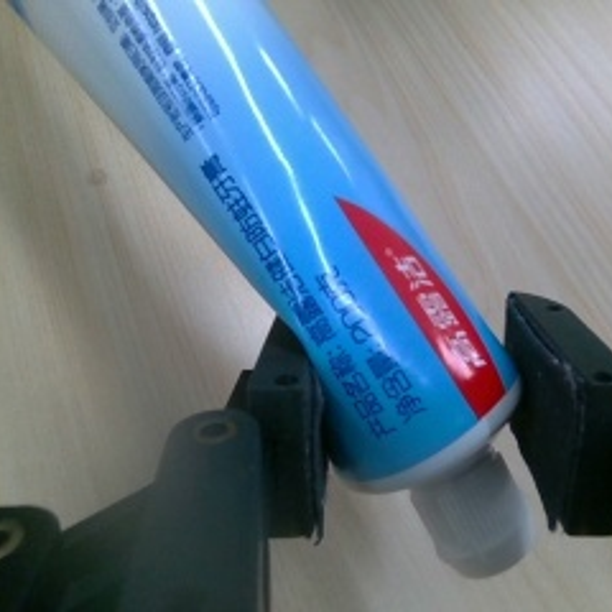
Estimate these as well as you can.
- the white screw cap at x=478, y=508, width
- roughly 1.5 cm
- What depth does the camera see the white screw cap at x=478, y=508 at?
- roughly 8.6 cm
